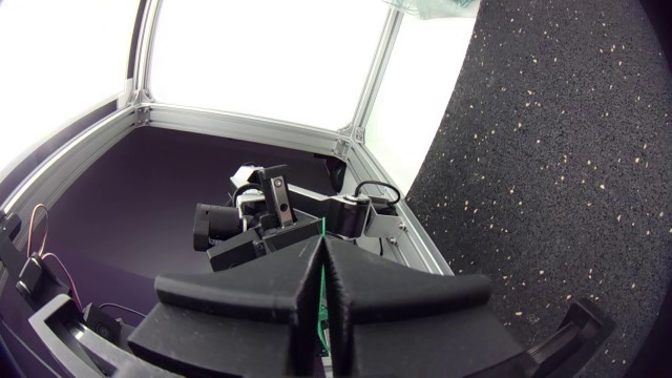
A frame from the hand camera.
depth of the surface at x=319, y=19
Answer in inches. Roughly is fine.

24 in

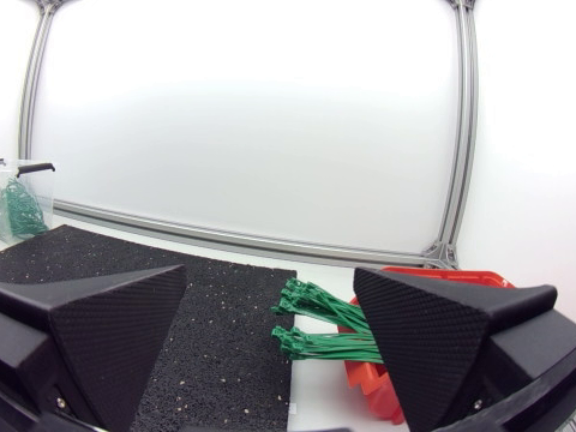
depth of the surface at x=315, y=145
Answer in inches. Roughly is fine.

24 in

